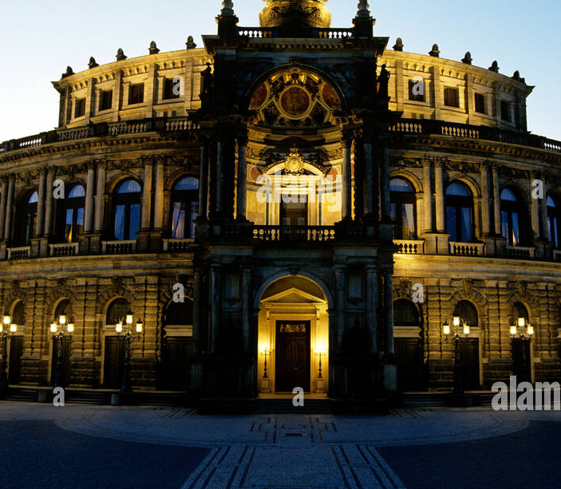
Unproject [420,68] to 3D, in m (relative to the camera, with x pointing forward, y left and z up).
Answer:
(41.29, -10.05, 12.63)

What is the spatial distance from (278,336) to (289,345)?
79 centimetres

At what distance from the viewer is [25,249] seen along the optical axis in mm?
36488

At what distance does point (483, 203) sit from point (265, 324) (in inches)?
570

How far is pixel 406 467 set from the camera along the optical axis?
47.0 ft

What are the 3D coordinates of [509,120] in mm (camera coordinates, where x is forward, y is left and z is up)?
(44055, -17503, 9487)

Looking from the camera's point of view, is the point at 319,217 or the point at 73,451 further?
the point at 319,217

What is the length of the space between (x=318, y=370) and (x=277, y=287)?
5.03 metres

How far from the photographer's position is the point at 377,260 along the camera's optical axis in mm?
27044

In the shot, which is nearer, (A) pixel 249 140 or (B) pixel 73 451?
(B) pixel 73 451

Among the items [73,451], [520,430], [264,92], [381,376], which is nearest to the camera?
[73,451]

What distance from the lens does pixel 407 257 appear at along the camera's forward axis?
105 ft

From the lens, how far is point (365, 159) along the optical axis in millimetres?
28421

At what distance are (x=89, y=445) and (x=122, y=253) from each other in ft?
58.5

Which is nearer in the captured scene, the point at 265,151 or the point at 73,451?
the point at 73,451

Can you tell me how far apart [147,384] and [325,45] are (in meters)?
20.4

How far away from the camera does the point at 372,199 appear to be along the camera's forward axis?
1115 inches

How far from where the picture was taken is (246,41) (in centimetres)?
2964

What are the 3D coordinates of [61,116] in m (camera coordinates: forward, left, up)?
(46.14, 17.08, 10.02)

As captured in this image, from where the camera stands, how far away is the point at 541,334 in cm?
3330

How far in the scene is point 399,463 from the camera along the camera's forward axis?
584 inches

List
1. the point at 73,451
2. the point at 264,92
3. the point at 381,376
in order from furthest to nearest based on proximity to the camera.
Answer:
the point at 264,92 → the point at 381,376 → the point at 73,451

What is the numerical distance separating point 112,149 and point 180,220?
5984 millimetres
